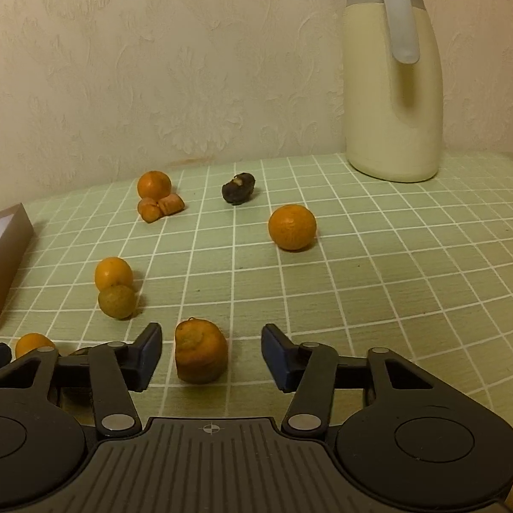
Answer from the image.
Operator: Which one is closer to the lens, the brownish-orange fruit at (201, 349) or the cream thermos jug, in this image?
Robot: I'd say the brownish-orange fruit.
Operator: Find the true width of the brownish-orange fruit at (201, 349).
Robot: 30 mm, roughly.
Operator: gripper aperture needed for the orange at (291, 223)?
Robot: Around 40 mm across.
